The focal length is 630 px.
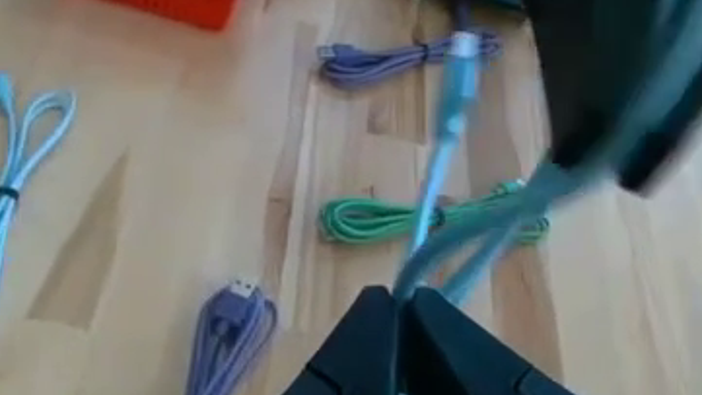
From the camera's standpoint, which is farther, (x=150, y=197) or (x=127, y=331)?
(x=150, y=197)

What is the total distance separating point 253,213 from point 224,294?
0.065 meters

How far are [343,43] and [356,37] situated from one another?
0.014 m

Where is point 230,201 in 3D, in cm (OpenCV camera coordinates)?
(-7.4, 0.2, 38.7)

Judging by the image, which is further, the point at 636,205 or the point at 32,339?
the point at 636,205

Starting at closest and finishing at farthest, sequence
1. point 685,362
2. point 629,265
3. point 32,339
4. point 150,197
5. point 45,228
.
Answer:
1. point 32,339
2. point 45,228
3. point 150,197
4. point 685,362
5. point 629,265

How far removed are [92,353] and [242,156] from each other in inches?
5.98

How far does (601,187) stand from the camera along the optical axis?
0.478m

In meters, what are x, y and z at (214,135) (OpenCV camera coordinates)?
(-0.089, -0.041, 0.411)

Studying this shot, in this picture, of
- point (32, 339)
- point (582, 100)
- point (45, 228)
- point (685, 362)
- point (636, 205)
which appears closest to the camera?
point (582, 100)

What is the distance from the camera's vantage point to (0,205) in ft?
1.112

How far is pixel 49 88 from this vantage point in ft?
1.303

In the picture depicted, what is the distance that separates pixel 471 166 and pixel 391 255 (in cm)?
10.4

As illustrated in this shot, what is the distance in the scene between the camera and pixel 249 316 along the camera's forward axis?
0.335 m

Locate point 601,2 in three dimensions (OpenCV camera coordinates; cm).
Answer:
(3.1, -2.4, 7.7)

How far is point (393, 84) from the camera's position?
0.479 m

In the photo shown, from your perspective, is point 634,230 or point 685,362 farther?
point 634,230

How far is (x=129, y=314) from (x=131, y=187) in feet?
0.263

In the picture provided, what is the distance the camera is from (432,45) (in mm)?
507

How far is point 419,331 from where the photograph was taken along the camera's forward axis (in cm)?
8.7

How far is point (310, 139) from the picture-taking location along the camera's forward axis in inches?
16.93

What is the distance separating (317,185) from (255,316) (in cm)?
10.7

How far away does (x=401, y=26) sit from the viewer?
1.704 ft
